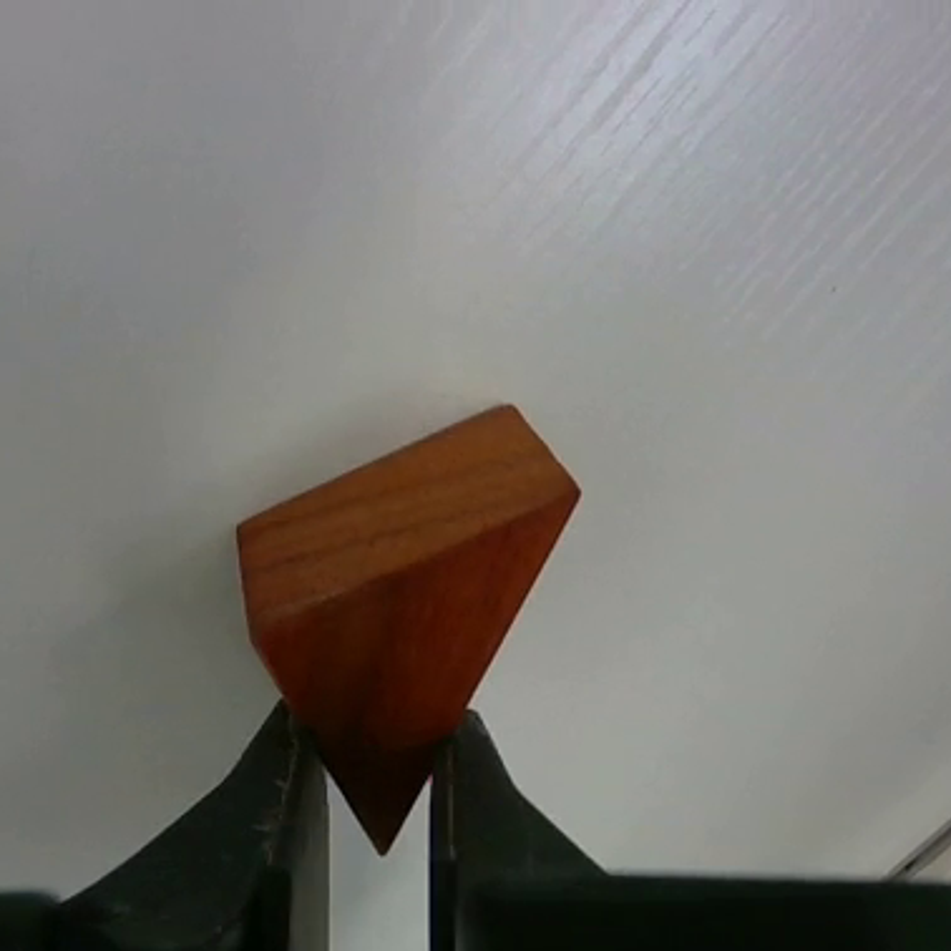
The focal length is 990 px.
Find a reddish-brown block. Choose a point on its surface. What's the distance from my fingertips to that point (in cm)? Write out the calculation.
Where the fingertips would meet: at (387, 727), depth ≈ 14.9 cm
Reddish-brown block: at (391, 577), depth ≈ 11.4 cm
Ahead = object depth - fingertip depth = 11.4 - 14.9 = -3.5 cm
Right of the fingertips ≈ 0.2 cm
Down from the fingertips ≈ -2.2 cm
Straight-line distance = √(ahead² + right² + down²) = √((-3.5)² + 0.2² + (-2.2)²) = 4.1 cm
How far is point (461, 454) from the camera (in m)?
0.127
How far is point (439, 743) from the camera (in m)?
0.129
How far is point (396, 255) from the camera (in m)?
0.121
